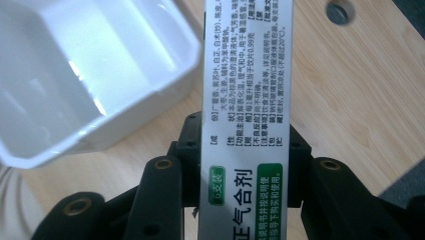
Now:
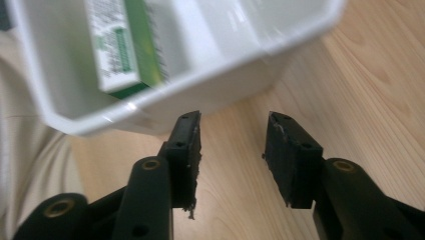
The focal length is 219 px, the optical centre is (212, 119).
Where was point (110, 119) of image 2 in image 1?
[58, 151]
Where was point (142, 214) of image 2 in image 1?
on the gripper
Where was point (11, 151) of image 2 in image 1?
out of view
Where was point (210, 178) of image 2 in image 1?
hidden
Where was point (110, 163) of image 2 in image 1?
[65, 182]
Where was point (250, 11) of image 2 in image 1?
[161, 36]
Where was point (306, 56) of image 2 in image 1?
hidden
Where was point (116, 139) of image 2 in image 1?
[66, 161]
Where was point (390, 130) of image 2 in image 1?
hidden
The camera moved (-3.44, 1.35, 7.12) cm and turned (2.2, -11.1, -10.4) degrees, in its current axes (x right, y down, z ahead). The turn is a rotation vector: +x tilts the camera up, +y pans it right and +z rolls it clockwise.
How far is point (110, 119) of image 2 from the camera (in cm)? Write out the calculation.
Match in image 1: (58, 151)
Lens distortion: small
Without the rotation = (58, 151) rotated by (-2.2, 11.1, 10.4) degrees = (110, 134)
Disparity in y = 134 - 119 = 15 px
Pixels from centre = 134 - 119 = 15 px
Depth = (focal length × move down - pixels from centre × move ahead) / disparity = (219 × 1.35 - 15 × 7.12) / 15 = (295.65 - 106.8) / 15 = 188.85 / 15 = 12.6 cm
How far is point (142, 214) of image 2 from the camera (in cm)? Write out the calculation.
Match in image 1: it moves with the camera, so can't triangulate
Estimated depth ≈ 5.2 cm
